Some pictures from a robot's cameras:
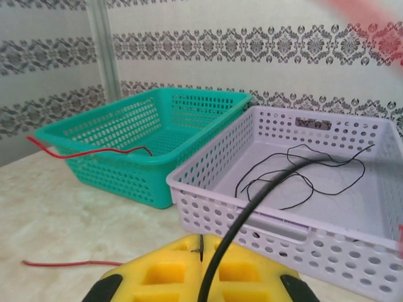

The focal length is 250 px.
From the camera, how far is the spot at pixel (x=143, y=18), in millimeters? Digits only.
652
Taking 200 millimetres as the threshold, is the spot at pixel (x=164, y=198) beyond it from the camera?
yes
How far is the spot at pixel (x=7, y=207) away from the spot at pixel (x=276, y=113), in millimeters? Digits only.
510
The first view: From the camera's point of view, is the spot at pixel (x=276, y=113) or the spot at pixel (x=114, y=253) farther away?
spot at pixel (x=276, y=113)
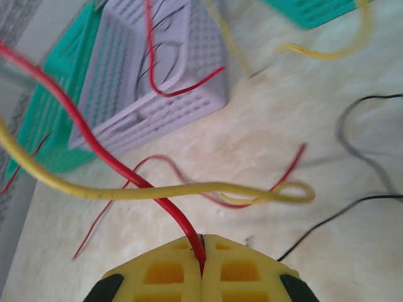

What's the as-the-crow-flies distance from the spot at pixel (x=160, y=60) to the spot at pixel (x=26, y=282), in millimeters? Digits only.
541
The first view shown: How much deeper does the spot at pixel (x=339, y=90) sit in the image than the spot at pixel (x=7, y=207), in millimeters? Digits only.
110
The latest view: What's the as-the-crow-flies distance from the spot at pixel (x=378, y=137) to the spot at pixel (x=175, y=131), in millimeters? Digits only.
237
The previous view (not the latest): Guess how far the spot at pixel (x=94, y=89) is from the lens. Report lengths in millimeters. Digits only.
746
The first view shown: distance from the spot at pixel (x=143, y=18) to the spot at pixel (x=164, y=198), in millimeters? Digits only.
526
